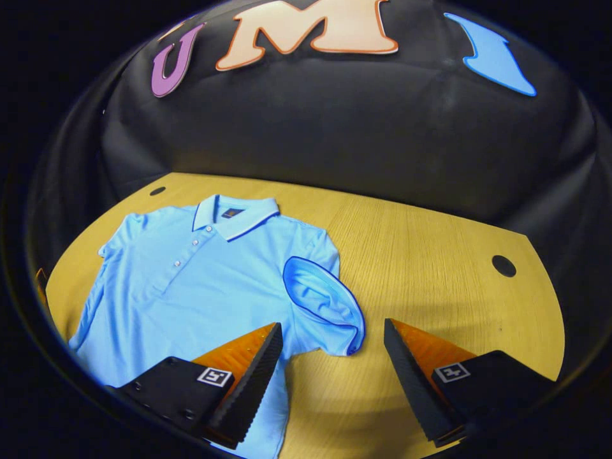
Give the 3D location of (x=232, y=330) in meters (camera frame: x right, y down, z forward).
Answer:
(-0.078, 0.113, 0.173)

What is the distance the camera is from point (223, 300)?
20.4 centimetres

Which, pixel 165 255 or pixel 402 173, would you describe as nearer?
pixel 165 255

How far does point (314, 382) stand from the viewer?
0.427 feet

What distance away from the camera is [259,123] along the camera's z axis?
14.83 inches

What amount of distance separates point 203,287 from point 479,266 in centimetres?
38.5

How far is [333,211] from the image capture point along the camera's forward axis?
0.359 metres

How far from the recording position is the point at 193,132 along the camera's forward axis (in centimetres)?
43.4

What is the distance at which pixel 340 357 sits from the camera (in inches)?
5.94

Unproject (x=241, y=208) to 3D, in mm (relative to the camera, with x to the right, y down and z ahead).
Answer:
(-124, -45, 380)

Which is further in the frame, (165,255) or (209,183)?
(209,183)

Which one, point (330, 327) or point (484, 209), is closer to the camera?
point (330, 327)

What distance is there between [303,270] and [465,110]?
15.72 inches

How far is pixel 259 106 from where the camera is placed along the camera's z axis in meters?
0.348

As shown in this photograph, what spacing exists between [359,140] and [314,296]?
1.009ft

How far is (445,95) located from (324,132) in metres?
0.244

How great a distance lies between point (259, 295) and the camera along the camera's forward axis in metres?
0.218

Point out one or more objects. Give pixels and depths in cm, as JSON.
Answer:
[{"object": "wooden desk", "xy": [436, 268], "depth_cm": 23.1}]
